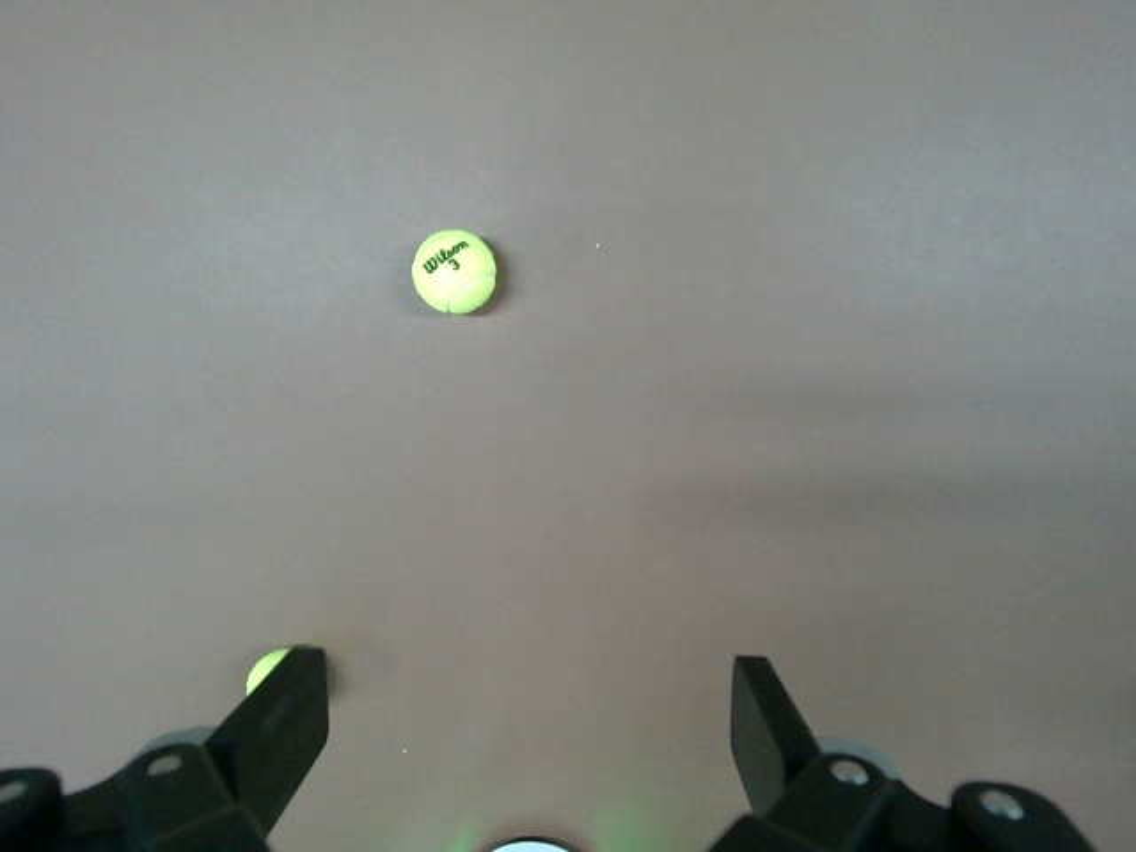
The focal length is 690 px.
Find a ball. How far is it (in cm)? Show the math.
Pixel: (455, 267)
Edges: (412, 271), (496, 271)
Apparent size = 496 - 412 = 84 px
Physical size ≈ 6.7 cm
Distance = focal length · physical size / apparent size = 690 · 6.7 / 84 = 55.0 cm
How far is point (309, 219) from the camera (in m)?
0.60
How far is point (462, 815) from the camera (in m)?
0.70
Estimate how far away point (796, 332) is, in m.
0.61
